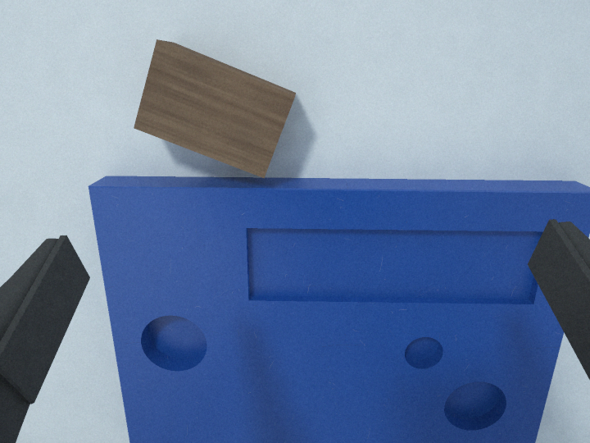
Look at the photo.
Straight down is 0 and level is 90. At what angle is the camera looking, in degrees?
Approx. 20°
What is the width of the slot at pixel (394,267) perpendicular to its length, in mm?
Approx. 33 mm
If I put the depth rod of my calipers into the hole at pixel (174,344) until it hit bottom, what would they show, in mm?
Approx. 9 mm
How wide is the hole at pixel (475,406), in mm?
Approx. 29 mm
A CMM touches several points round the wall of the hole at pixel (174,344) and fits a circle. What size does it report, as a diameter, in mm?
Approx. 29 mm
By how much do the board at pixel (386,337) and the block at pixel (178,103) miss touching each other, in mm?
Approx. 5 mm
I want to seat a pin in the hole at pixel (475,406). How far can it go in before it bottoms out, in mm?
Approx. 7 mm
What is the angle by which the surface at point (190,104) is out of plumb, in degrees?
Approx. 90°
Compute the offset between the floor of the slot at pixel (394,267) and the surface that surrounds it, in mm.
Approx. 4 mm
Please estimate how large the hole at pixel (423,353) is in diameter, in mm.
Approx. 17 mm
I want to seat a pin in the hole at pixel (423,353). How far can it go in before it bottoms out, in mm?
Approx. 6 mm
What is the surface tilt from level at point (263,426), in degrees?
Approx. 0°
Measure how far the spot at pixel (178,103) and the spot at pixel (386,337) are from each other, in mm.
Approx. 128 mm
